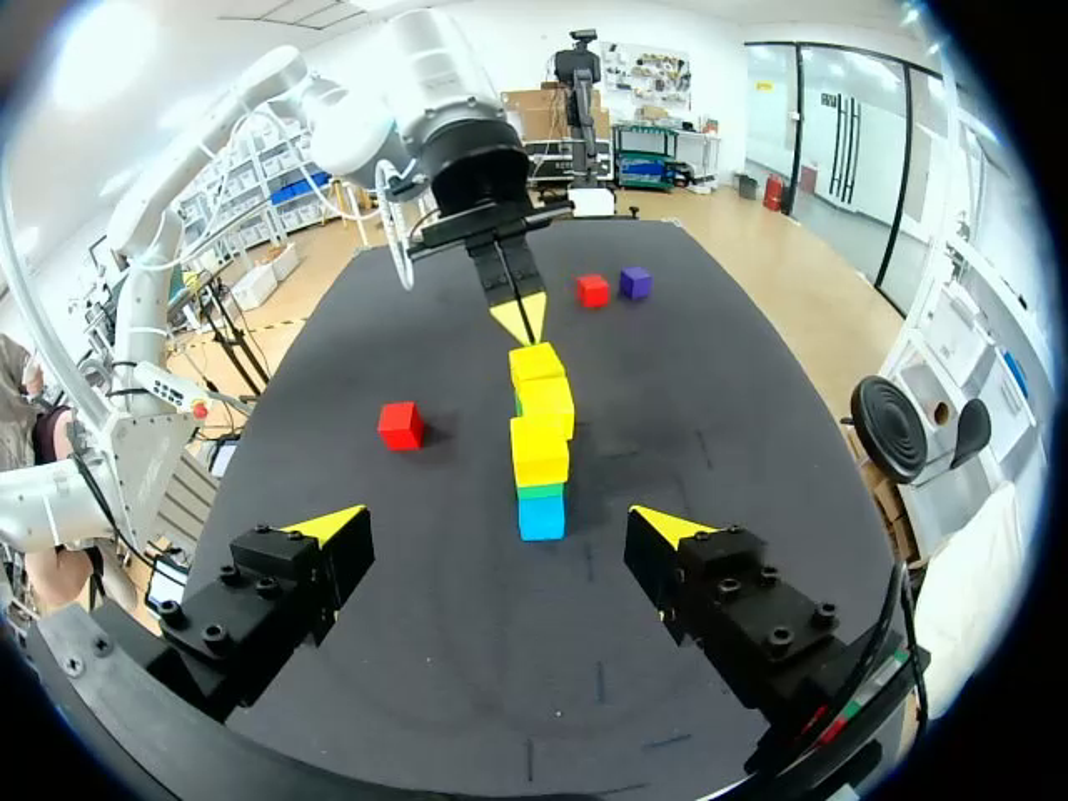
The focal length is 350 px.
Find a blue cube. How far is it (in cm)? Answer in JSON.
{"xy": [539, 513], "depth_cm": 22.2}
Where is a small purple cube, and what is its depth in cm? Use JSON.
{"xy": [636, 282], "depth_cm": 41.8}
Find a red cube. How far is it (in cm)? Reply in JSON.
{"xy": [397, 421], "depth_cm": 29.0}
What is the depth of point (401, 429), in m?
0.285
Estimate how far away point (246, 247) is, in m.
3.771
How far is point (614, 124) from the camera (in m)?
3.037
